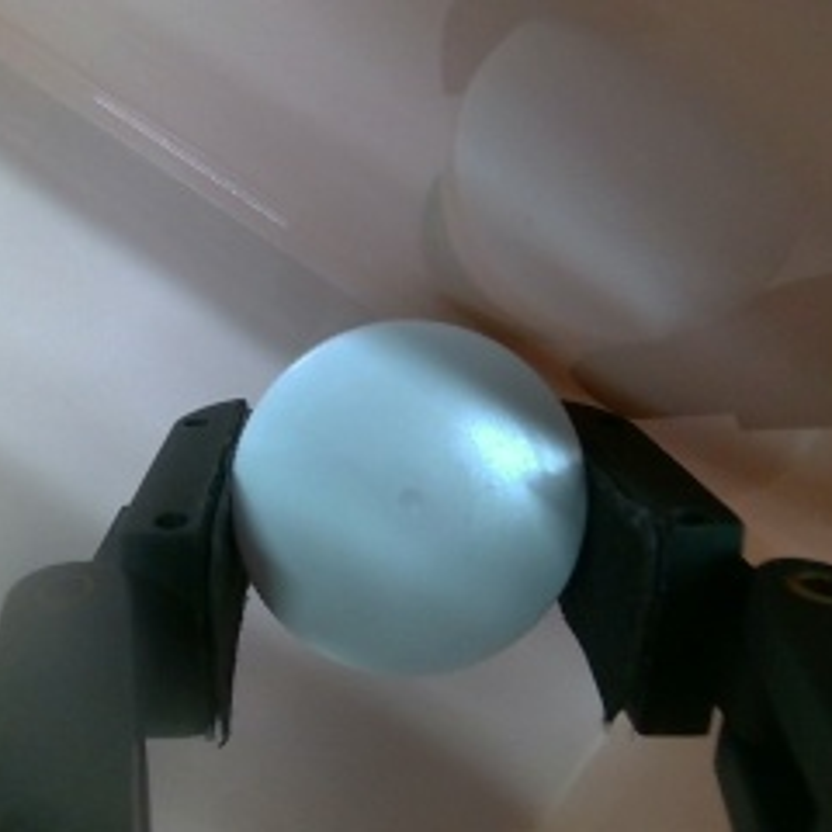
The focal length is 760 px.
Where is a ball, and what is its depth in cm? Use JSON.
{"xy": [407, 466], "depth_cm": 8.3}
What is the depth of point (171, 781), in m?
0.148
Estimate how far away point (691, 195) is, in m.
0.137
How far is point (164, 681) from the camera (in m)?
0.075
